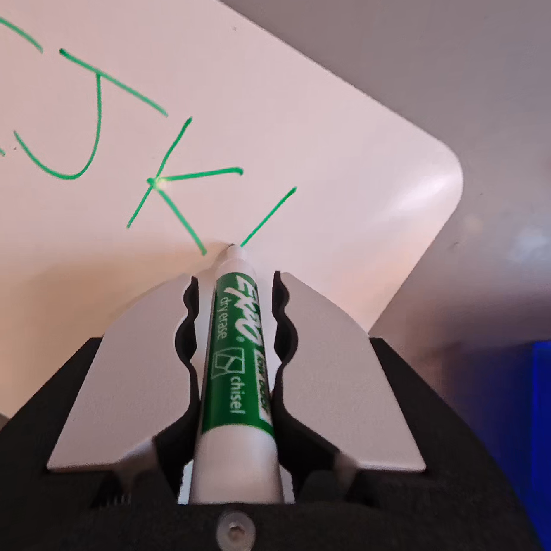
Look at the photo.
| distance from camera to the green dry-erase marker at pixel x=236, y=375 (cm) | 7.9 |
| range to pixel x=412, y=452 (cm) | 6.6 |
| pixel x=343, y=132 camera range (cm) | 16.1 |
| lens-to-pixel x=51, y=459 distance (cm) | 5.6 |
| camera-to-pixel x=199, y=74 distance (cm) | 15.5 |
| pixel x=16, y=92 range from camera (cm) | 15.0 |
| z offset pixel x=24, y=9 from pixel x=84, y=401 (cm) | 8.0 |
